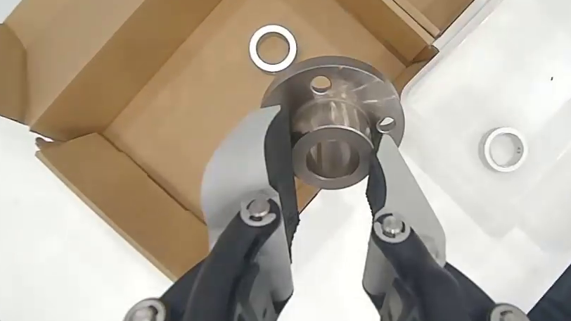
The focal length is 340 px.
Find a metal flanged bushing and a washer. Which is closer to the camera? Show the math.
Metal flanged bushing: at (339, 101), depth ≈ 11.9 cm
Washer: at (502, 148), depth ≈ 36.9 cm
Depths: 11.9 < 36.9
Answer: metal flanged bushing
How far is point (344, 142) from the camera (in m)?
0.127
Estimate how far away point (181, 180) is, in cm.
36.4
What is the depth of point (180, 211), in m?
0.348
